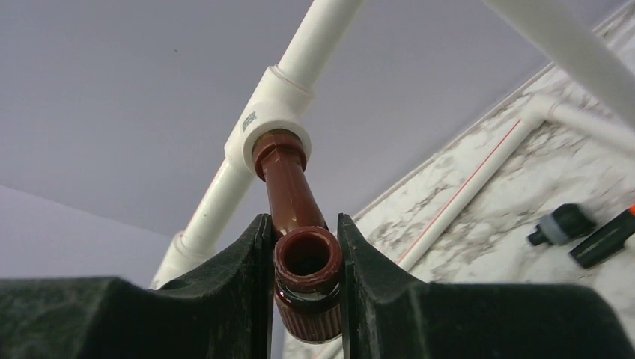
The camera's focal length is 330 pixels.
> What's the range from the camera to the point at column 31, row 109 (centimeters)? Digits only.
57.7
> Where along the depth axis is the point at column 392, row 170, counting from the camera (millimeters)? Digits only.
685
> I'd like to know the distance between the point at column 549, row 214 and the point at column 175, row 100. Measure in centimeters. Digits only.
59.2
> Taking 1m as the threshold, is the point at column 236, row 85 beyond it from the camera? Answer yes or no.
No
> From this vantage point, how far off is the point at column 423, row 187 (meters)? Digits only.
0.629
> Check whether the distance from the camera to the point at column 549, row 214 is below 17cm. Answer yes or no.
No
